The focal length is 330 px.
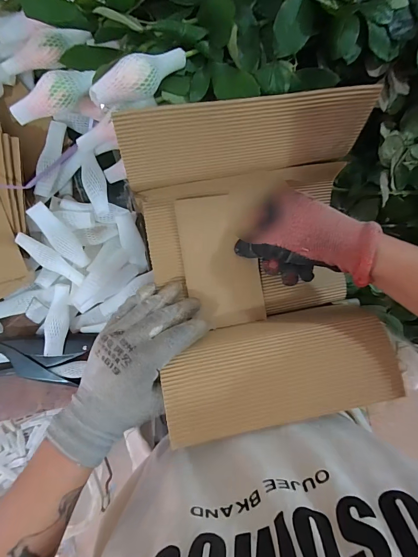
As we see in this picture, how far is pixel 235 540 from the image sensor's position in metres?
0.20

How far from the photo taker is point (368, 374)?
0.29 metres

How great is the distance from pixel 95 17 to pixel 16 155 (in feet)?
0.58

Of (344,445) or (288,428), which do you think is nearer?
(344,445)

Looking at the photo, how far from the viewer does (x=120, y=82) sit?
0.26 meters

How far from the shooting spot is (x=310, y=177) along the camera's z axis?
351mm

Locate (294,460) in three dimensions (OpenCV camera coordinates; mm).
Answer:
(63, 134, 241)

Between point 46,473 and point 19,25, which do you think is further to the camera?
point 19,25

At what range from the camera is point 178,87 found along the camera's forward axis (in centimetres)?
29.9

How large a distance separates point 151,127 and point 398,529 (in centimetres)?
29.8

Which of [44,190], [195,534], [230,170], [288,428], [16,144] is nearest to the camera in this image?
[195,534]

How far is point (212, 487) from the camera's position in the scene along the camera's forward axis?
24.0 cm

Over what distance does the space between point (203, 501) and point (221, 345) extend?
4.70 inches

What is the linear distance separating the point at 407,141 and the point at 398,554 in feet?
1.59

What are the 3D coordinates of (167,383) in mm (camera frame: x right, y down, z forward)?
(-35, 89, 277)

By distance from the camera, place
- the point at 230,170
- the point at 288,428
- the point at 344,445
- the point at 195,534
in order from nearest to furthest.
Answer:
1. the point at 195,534
2. the point at 344,445
3. the point at 288,428
4. the point at 230,170

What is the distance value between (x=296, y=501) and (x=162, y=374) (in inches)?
5.26

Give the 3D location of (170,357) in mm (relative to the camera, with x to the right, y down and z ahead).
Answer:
(-33, 68, 281)

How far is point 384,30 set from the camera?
0.35 meters

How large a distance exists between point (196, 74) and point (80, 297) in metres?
0.27

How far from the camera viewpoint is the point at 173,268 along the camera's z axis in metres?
0.34

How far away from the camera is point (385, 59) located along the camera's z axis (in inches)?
14.41

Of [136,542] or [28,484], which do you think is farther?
[28,484]
